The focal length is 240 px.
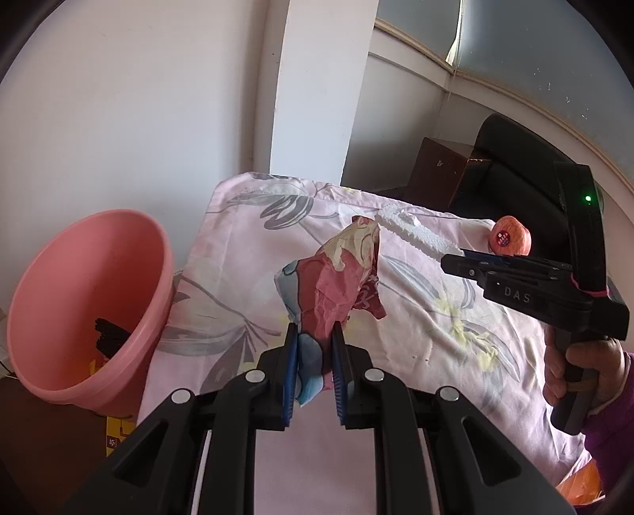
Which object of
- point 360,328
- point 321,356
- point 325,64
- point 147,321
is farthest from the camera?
point 325,64

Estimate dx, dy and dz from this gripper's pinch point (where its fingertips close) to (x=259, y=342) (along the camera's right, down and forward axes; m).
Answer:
(-0.043, 0.023, 0.049)

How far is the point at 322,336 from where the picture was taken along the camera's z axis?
0.345 ft

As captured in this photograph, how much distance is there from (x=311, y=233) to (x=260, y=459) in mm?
236

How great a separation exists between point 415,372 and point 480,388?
7.5 cm

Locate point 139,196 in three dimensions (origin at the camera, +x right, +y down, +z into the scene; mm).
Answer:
(-450, -184, 486)

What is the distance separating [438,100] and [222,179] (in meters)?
1.384

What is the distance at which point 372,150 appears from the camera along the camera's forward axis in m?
1.116

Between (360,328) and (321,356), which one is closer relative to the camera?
(321,356)

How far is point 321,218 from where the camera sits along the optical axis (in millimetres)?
308

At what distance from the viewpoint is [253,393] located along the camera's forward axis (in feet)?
0.224

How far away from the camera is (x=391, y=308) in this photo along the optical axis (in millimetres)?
225

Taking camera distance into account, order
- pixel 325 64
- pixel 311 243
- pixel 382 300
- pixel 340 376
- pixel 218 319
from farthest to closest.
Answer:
pixel 325 64 > pixel 311 243 > pixel 382 300 > pixel 218 319 > pixel 340 376

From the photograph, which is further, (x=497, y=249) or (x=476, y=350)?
(x=497, y=249)

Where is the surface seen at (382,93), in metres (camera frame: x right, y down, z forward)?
(0.308, -0.800, 0.874)

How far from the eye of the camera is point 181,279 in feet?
0.659

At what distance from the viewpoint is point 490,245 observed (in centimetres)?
32.9

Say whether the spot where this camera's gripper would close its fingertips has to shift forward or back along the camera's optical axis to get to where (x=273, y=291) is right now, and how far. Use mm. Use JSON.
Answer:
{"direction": "forward", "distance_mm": 88}

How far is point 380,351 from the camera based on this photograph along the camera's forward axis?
0.190 metres

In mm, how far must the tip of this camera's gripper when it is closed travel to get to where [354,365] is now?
49

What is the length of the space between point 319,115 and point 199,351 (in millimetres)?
610

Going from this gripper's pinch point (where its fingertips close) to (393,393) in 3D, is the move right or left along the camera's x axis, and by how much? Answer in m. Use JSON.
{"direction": "right", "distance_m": 0.025}

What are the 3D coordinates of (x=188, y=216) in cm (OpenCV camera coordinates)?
(-36.9, -14.9, 63.0)

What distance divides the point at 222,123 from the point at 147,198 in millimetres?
274

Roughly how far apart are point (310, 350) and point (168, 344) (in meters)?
0.120

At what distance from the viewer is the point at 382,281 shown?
0.816ft
